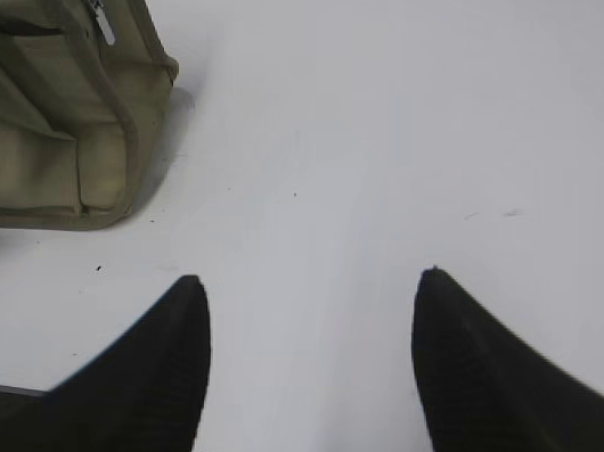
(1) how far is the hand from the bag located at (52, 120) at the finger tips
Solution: 32.3 cm
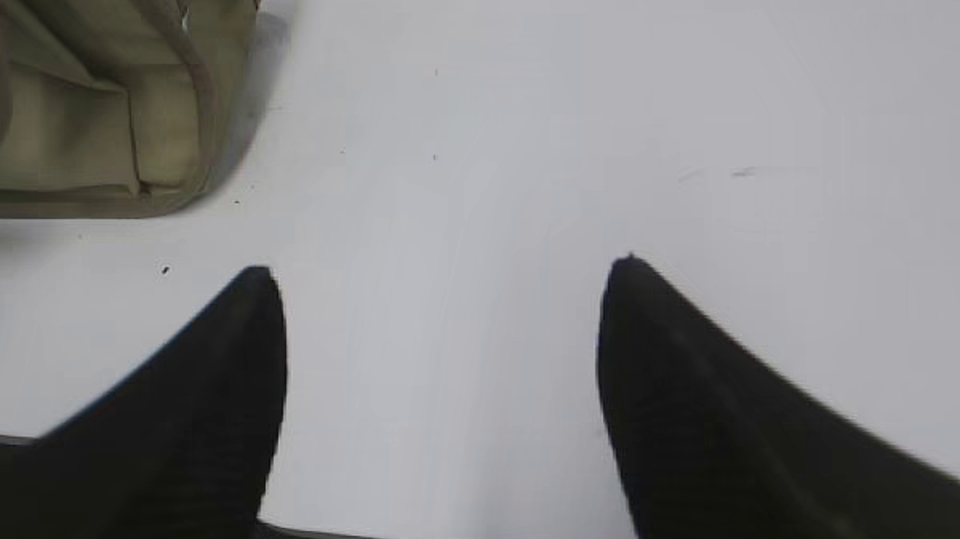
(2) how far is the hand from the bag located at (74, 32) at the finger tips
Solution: 30.2 cm
